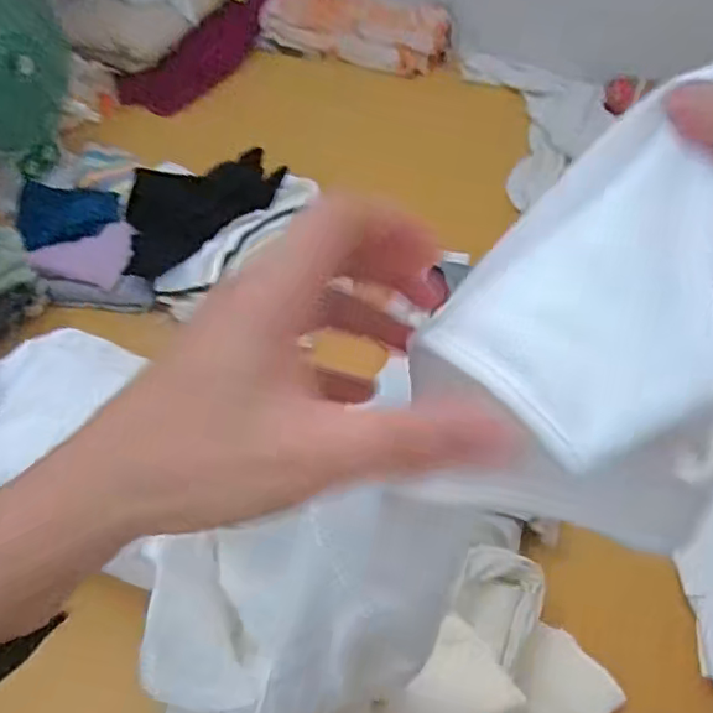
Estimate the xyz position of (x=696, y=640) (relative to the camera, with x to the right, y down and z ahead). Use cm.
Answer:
(40.8, 34.1, 84.5)

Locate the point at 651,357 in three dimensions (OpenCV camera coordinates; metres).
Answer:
(0.081, 0.000, 0.199)

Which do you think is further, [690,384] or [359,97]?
[359,97]

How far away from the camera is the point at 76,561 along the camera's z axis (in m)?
0.190

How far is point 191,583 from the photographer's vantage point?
69.7cm

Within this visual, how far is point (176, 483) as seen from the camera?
0.189 m

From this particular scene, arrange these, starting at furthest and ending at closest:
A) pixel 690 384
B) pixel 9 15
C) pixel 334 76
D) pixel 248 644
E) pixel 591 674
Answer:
pixel 334 76
pixel 9 15
pixel 591 674
pixel 248 644
pixel 690 384

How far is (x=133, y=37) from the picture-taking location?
4.864 ft

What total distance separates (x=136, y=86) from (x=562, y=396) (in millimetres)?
1525

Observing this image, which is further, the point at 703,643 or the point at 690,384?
the point at 703,643

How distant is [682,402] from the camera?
0.193 m

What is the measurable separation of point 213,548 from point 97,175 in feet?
3.098

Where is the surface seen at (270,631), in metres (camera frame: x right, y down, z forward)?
(-0.087, 0.277, 0.707)

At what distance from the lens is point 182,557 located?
695mm

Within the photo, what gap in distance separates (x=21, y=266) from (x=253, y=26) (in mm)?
885

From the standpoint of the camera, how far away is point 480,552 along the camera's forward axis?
2.660ft

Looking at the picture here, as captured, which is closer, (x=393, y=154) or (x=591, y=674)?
(x=591, y=674)

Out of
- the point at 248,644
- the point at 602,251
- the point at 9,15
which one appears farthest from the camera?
the point at 9,15

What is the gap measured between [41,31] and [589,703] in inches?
50.65

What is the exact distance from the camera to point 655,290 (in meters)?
0.207

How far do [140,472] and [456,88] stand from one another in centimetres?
165.6

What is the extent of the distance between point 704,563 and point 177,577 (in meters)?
0.625

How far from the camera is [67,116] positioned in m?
1.321
